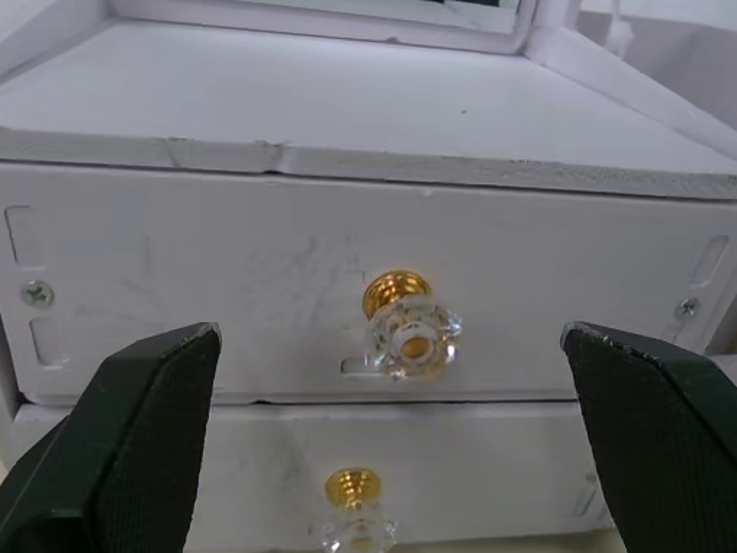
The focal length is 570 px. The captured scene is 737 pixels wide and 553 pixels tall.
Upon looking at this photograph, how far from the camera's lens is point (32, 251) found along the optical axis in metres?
0.10

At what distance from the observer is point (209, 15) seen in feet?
0.67

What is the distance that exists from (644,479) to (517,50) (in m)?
0.18

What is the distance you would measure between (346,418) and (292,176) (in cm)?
5.6

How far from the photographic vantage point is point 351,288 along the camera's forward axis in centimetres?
11.4

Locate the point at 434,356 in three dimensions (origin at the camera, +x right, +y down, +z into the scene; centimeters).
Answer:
(1.3, 1.6, 11.5)

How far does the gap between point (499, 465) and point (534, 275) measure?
0.181ft

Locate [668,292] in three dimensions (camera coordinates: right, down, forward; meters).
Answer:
(0.065, 0.003, 0.127)

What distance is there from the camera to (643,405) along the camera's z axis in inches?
3.10

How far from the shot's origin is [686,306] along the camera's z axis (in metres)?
0.13

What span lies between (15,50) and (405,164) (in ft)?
0.30

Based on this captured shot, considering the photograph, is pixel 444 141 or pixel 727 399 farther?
pixel 444 141

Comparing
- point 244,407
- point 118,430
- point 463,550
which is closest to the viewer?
point 118,430

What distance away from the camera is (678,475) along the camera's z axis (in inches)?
2.79

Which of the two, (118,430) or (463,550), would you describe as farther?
(463,550)

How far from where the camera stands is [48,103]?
0.343 ft

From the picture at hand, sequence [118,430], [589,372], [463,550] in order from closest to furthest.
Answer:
[118,430] → [589,372] → [463,550]

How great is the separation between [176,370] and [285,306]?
0.04 m

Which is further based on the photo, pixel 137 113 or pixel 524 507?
pixel 524 507

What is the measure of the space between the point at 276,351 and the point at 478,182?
5.3 cm

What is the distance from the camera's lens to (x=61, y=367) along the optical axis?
114mm

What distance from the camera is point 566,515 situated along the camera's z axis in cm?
16.2

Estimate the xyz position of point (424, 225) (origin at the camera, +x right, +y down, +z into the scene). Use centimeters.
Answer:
(1.1, -1.0, 11.0)
